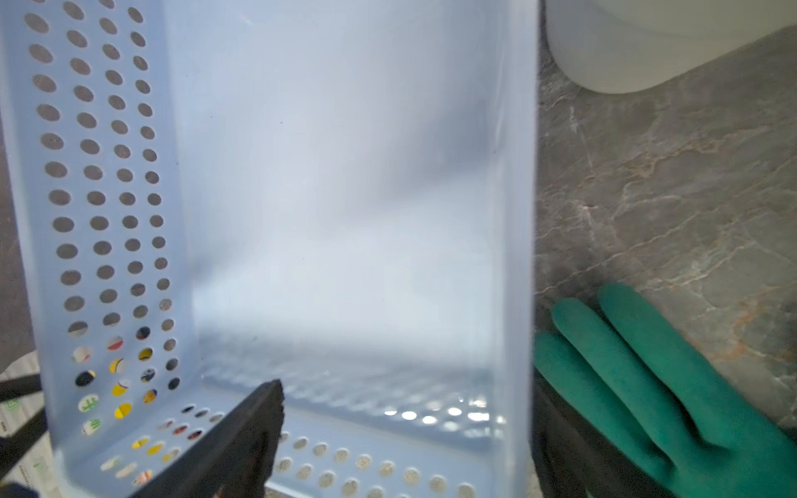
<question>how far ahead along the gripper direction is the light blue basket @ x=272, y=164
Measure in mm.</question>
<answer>About 118 millimeters</answer>
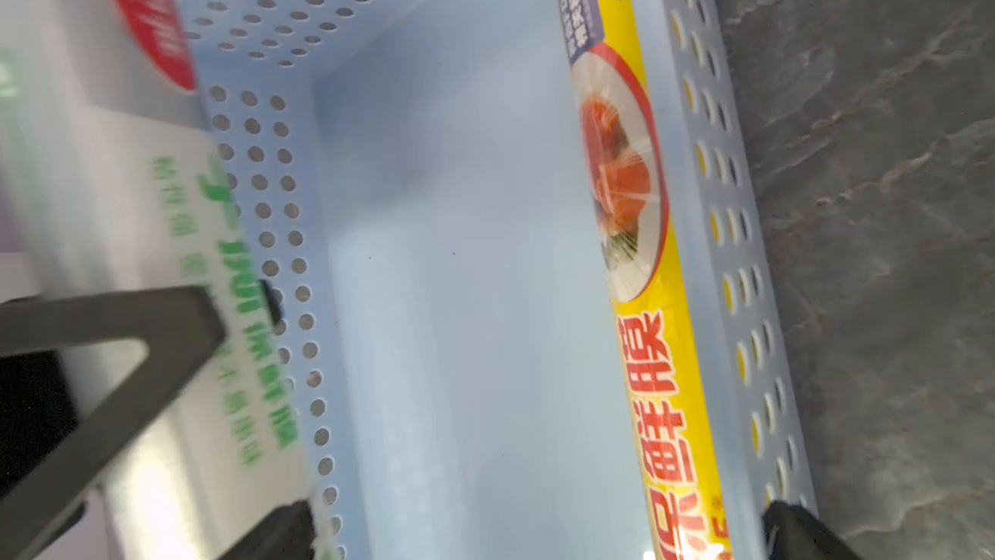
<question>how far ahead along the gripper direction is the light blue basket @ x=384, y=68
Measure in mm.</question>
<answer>About 209 millimeters</answer>
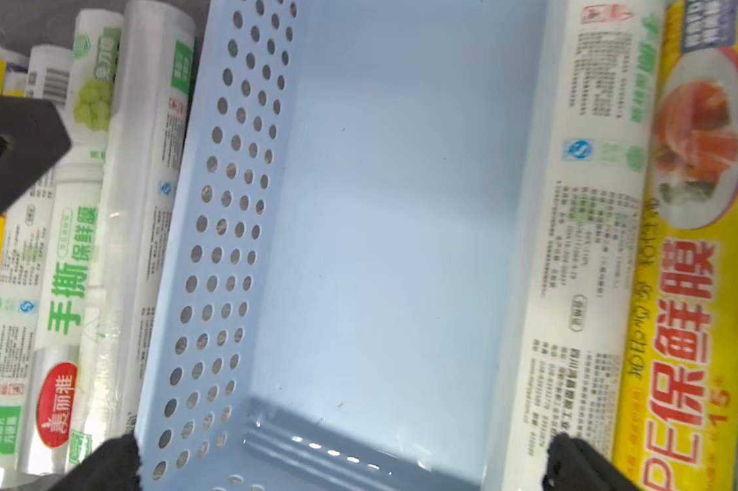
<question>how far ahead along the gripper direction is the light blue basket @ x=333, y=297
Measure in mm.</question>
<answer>About 156 millimeters</answer>
